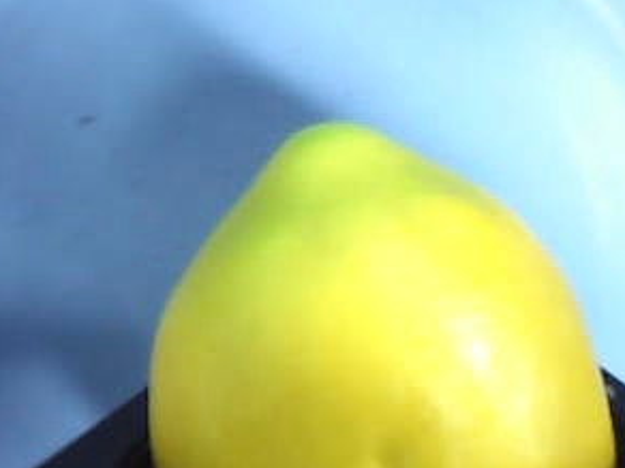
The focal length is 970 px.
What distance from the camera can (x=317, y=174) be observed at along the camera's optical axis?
11.1 cm

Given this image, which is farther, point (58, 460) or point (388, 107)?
point (388, 107)

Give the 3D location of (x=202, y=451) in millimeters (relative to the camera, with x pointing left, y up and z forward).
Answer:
(11, -23, 103)

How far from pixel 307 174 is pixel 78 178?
83mm

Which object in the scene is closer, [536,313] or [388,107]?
[536,313]

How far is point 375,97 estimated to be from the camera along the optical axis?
0.642 feet

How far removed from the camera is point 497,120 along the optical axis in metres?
0.196

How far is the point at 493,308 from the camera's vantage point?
0.326 feet

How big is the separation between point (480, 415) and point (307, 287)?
0.071ft

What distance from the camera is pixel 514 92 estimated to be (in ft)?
0.646

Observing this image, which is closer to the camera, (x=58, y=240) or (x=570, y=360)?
(x=570, y=360)

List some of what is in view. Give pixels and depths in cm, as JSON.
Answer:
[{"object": "lemon", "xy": [382, 434], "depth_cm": 9.5}]

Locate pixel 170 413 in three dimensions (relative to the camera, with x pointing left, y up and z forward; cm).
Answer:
(1.5, -1.9, 10.8)

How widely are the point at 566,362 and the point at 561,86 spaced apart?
0.107 meters

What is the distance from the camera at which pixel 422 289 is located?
9.8 centimetres

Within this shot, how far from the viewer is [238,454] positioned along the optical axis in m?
0.099

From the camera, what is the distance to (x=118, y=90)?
0.186m

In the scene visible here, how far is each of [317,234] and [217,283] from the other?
0.013 m
